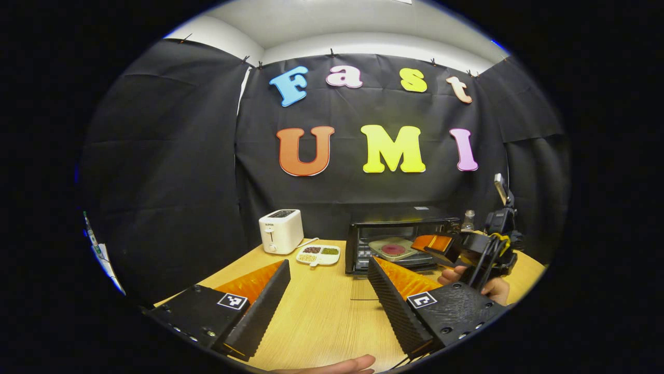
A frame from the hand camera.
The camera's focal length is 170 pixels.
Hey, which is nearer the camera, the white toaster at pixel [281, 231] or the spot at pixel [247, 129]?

the white toaster at pixel [281, 231]

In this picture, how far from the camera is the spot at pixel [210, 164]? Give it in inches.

approximately 25.7 in

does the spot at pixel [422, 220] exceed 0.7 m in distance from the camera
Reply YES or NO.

NO

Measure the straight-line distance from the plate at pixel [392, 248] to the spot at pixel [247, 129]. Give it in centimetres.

approximately 100.9 cm

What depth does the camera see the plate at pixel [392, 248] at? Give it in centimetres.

approximately 50.1 cm

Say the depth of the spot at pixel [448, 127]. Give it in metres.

approximately 0.758 m

